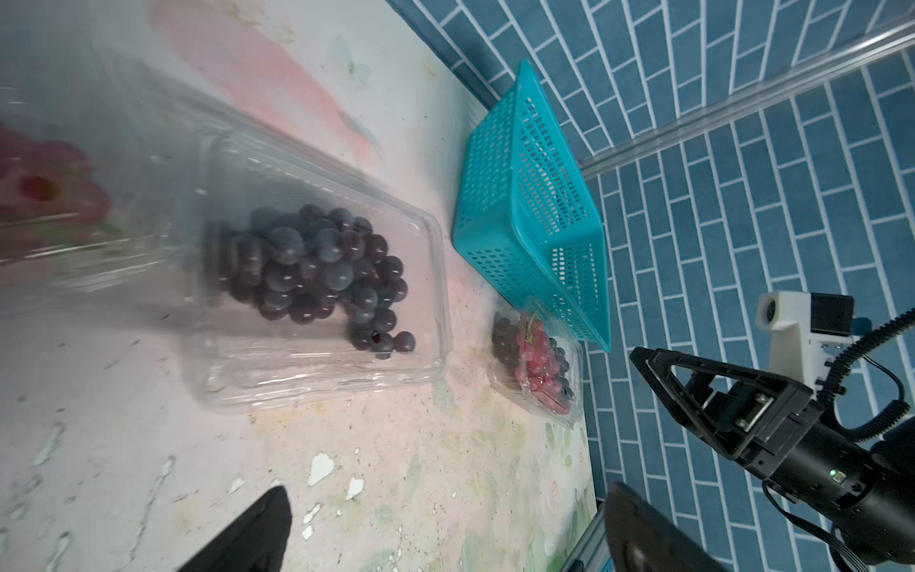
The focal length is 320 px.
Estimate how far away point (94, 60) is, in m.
0.170
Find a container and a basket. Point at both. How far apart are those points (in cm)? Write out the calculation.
Container: at (255, 362), depth: about 20.8 cm
Basket: at (544, 199), depth: about 57.5 cm
Gap in the image plane: about 36.6 cm
Depth gap = 57.5 - 20.8 = 36.7 cm
Total distance = sqrt(gap in the image plane^2 + depth gap^2) = sqrt(36.6^2 + 36.7^2) = 51.8 cm
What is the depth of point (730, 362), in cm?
60.6
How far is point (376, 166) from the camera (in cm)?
31.9
